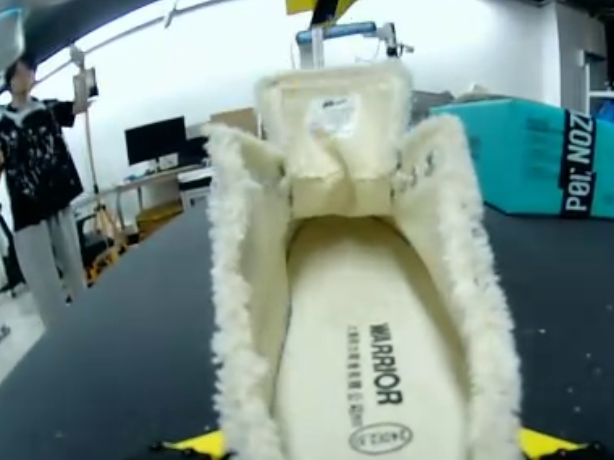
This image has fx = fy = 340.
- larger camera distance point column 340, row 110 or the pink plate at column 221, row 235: not in this picture
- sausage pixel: sausage not visible
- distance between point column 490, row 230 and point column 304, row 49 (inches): 67.6
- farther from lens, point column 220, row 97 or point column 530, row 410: point column 220, row 97
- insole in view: Y
